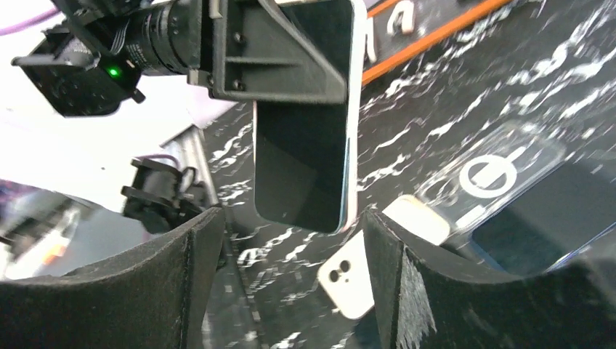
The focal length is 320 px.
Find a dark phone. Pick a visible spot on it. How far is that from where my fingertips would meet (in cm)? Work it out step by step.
Where the fingertips would meet: at (291, 215), depth ≈ 14.9 cm
Dark phone: at (561, 214), depth ≈ 31.1 cm
Forward = object depth - fingertip depth = 31.1 - 14.9 = 16.2 cm
Right of the fingertips ≈ 26.0 cm
Down from the fingertips ≈ 1.9 cm
Total distance = sqrt(forward^2 + right^2 + down^2) = sqrt(16.2^2 + 26.0^2 + 1.9^2) = 30.7 cm
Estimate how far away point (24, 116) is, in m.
0.38
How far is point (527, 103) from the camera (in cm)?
39.8
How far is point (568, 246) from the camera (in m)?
0.29
